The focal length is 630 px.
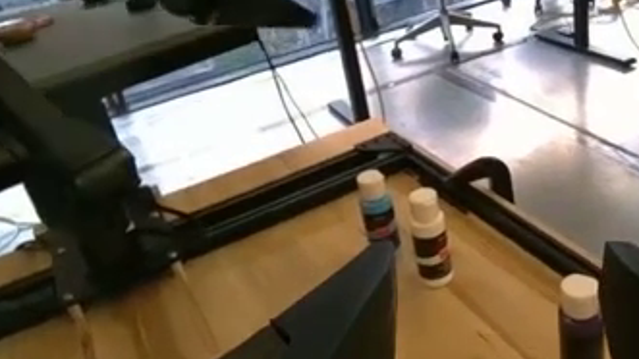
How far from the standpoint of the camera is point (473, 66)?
11.205 ft

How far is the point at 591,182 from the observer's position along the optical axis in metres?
2.189

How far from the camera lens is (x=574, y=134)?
2.531m

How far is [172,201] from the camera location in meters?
0.888

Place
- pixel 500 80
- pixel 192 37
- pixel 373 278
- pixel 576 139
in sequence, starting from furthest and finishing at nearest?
pixel 500 80
pixel 576 139
pixel 192 37
pixel 373 278

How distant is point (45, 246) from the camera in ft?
2.799

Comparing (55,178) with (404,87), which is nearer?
(55,178)

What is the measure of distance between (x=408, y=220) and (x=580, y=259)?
0.217m

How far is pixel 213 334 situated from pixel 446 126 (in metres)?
2.346

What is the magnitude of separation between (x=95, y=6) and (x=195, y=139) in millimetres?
1796

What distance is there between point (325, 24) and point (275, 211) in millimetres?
3237

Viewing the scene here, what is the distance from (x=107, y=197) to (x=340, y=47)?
2202 millimetres

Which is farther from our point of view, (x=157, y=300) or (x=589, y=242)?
(x=589, y=242)

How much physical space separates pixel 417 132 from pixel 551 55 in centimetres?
109.1

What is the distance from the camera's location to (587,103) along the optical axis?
275.1 centimetres

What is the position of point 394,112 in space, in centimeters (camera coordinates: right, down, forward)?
(38.2, -33.4, 310.1)

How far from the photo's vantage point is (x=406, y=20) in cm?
399.5

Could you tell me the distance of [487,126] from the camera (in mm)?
2761

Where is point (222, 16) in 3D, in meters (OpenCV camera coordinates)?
(-0.071, -0.126, 0.501)

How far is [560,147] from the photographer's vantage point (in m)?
2.462

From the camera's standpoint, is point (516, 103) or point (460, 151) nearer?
point (460, 151)

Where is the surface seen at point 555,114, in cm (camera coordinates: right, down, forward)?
(108.2, -29.8, 272.9)

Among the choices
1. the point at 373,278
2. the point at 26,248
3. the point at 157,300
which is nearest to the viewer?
the point at 373,278
